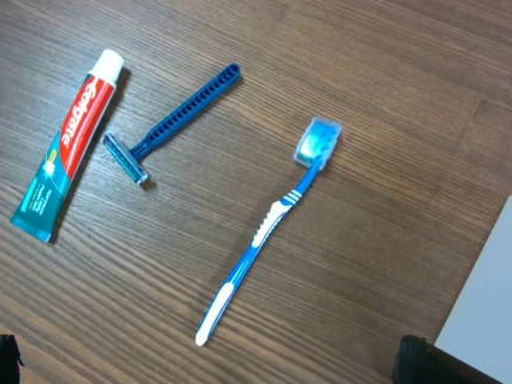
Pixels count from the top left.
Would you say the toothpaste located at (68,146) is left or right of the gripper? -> left
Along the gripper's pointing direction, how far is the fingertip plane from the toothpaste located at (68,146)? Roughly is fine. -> about 20 centimetres
